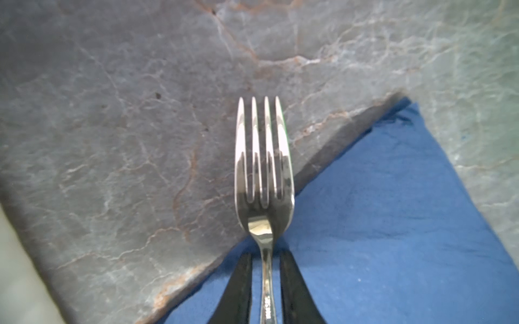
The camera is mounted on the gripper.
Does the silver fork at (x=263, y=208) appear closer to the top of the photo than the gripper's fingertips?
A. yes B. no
A
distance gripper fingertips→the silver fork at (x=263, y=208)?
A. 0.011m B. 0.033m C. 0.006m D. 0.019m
B
